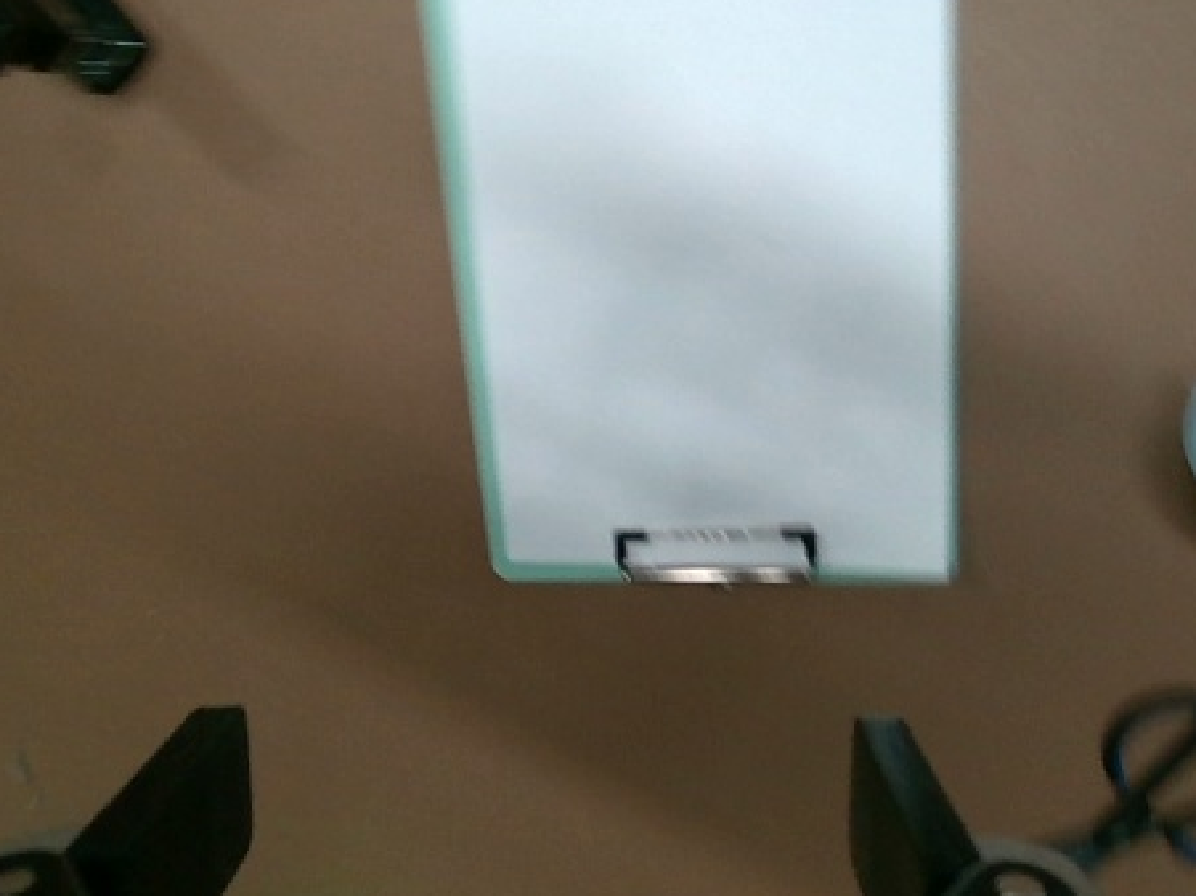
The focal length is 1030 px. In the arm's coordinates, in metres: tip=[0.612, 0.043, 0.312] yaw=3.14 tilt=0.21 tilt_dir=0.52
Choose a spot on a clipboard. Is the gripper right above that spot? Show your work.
Clipboard: at (693, 78)
Where the gripper would land: (720, 350)
Offset right in the image: about -0.012 m
Offset up in the image: about 0.119 m
Image right, in the arm's axes = (cos(yaw), sin(yaw)) = (cos(3.14), sin(3.14)) = (-1.000, 0.002)
Image up, in the arm's axes = (-sin(yaw), cos(yaw)) = (-0.002, -1.000)
Move = offset right * image right + offset up * image up = -0.012 * (-1.000, 0.002) + 0.119 * (-0.002, -1.000) = (0.012, -0.119) m
Goal = tip + move = (0.612, 0.043) + (0.012, -0.119) = (0.624, -0.076) m
Length of the move = sqrt(0.012^2 + (-0.119)^2) = 0.120 m
Lined up (within 0.02 m)? 0.120 >= 0.02, so no
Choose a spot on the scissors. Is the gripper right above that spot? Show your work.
Scissors: at (1194, 714)
Where the gripper would land: (720, 350)
Offset right in the image: about 0.219 m
Offset up in the image: about -0.166 m
Image right, in the arm's axes = (cos(yaw), sin(yaw)) = (cos(3.14), sin(3.14)) = (-1.000, 0.002)
Image up, in the arm's axes = (-sin(yaw), cos(yaw)) = (-0.002, -1.000)
Move = offset right * image right + offset up * image up = 0.219 * (-1.000, 0.002) + (-0.166) * (-0.002, -1.000) = (-0.219, 0.166) m
Goal = tip + move = (0.612, 0.043) + (-0.219, 0.166) = (0.393, 0.209) m
Length of the move = sqrt((-0.219)^2 + 0.166^2) = 0.275 m
Lined up (within 0.02 m)? 0.275 >= 0.02, so no
